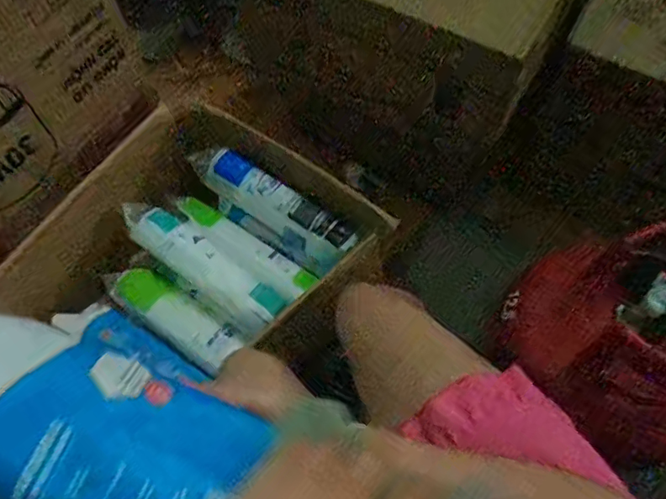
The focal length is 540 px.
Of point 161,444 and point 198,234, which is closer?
point 161,444

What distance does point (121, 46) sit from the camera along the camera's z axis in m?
0.773

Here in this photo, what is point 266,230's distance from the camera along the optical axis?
2.794 feet

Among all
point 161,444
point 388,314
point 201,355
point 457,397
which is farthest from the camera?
point 201,355

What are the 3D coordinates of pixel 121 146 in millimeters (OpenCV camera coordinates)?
(-328, -160, 835)

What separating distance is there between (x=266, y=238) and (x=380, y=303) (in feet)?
0.856

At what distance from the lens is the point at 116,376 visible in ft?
0.848

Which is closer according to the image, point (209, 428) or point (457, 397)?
point (209, 428)

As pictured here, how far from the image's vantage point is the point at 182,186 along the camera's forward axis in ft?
2.798

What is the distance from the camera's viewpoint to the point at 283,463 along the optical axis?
0.268m

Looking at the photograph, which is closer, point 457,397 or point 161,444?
point 161,444

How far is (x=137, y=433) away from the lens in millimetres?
254

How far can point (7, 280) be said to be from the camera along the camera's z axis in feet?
2.429

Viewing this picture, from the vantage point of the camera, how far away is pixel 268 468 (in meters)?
0.267

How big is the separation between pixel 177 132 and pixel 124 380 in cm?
63.5

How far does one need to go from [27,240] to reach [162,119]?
0.260m

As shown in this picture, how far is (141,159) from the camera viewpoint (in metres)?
0.832

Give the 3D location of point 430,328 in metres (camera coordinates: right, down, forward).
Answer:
(0.118, 0.096, 0.654)

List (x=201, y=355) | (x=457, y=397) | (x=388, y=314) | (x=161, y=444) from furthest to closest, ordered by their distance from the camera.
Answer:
(x=201, y=355) → (x=388, y=314) → (x=457, y=397) → (x=161, y=444)

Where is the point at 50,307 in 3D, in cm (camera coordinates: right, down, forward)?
(-41.3, 8.6, 78.8)

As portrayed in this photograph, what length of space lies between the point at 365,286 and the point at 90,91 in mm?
504

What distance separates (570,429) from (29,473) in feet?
1.543

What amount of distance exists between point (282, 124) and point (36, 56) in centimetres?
35.2
